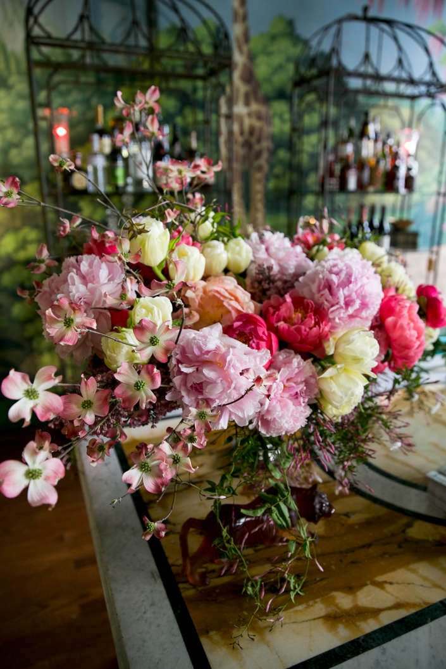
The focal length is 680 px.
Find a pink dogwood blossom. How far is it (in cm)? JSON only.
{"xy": [147, 469], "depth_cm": 86.7}
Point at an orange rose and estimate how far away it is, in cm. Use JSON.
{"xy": [219, 301], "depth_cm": 106.5}
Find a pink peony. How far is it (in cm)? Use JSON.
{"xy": [216, 374], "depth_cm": 91.8}
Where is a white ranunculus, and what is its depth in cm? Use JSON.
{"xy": [151, 241], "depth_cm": 100.9}
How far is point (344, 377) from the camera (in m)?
1.026
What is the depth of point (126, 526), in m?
1.307
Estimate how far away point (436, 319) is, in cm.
125.0
